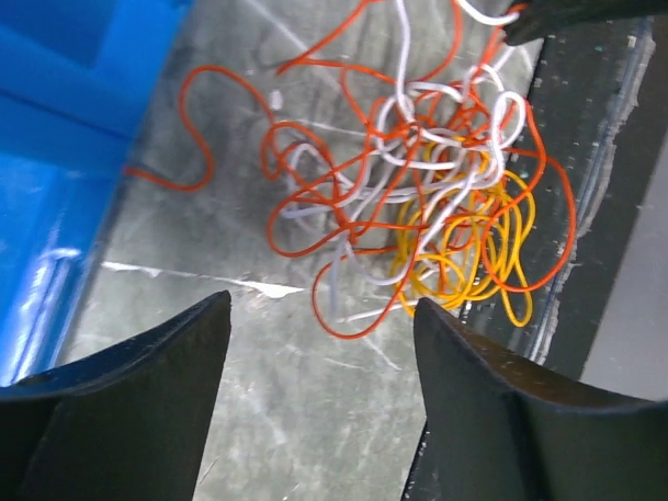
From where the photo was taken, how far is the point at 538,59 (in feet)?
0.765

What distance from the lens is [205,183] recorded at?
188mm

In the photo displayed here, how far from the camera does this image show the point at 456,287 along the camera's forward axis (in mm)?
248

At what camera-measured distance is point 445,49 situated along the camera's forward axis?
0.212 m

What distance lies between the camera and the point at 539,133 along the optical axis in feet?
0.801

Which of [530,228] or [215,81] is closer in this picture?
[215,81]

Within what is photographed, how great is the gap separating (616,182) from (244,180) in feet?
0.771

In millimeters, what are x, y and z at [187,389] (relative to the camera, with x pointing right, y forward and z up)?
(-37, 107, -35)

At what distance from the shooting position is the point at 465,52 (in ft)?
0.710

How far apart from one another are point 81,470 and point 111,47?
10.5 centimetres

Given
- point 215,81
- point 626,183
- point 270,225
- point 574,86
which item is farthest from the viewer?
point 626,183

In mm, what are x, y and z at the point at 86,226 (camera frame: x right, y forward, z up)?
(-72, 125, 7)

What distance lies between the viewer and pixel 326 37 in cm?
19.1

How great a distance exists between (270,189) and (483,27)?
136mm

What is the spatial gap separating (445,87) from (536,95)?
2.53 inches

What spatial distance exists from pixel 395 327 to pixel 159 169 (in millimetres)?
146

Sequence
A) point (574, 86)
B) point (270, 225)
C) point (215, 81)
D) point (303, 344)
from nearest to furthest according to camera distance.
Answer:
point (215, 81) → point (270, 225) → point (303, 344) → point (574, 86)

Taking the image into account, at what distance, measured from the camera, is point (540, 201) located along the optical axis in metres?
0.256

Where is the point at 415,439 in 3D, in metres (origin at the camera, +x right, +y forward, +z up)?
(0.051, 0.268, -0.119)

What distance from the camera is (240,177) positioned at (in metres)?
0.192

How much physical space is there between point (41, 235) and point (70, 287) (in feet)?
0.065

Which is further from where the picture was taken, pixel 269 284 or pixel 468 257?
pixel 468 257

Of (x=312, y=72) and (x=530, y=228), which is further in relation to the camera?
(x=530, y=228)
